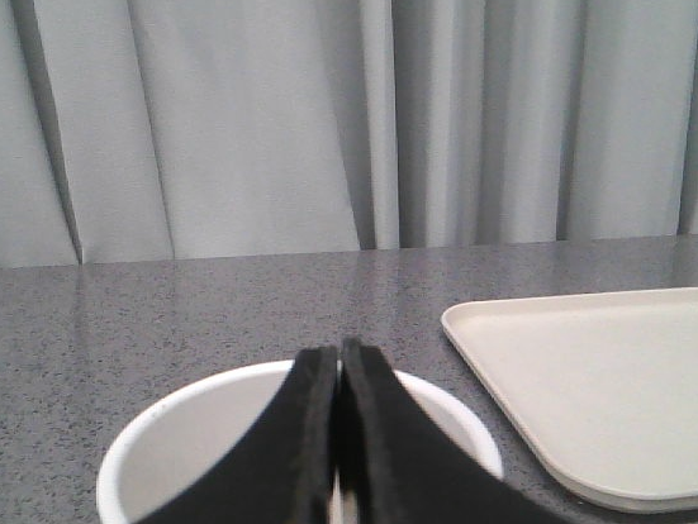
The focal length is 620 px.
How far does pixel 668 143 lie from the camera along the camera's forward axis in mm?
658

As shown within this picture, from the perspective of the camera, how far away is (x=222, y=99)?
1.964 feet

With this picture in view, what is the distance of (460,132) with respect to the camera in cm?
64.6

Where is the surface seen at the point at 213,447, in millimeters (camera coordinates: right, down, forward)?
(-41, 56, 188)

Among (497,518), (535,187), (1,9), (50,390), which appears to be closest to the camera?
(497,518)

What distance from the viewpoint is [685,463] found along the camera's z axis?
0.952ft

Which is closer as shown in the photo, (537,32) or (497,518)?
(497,518)

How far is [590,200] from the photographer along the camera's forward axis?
69.3 centimetres

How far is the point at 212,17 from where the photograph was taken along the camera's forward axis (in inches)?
22.79

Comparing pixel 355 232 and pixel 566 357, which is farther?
pixel 355 232

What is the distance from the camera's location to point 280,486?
0.232 feet

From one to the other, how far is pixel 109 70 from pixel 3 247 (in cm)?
20.3

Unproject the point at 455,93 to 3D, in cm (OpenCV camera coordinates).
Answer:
(10.7, -17.1, 62.5)

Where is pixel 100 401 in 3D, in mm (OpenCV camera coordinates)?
(-141, 79, 355)

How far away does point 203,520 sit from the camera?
64mm

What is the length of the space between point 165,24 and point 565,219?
471 millimetres

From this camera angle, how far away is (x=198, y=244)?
63.3cm

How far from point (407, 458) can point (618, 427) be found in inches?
11.00

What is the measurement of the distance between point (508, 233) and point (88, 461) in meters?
0.500

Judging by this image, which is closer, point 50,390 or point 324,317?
point 50,390

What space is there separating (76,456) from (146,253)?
342 mm

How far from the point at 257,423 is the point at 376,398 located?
0.062ft

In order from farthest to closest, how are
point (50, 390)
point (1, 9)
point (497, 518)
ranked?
point (1, 9)
point (50, 390)
point (497, 518)
